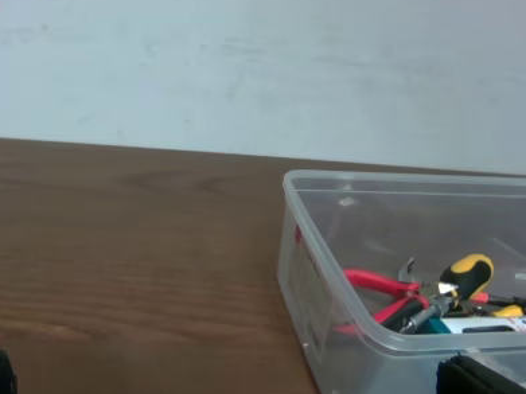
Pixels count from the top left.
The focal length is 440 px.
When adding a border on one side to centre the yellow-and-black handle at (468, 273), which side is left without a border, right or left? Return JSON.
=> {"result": "left"}
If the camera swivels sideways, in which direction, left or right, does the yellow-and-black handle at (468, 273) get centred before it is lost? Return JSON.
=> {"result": "right"}
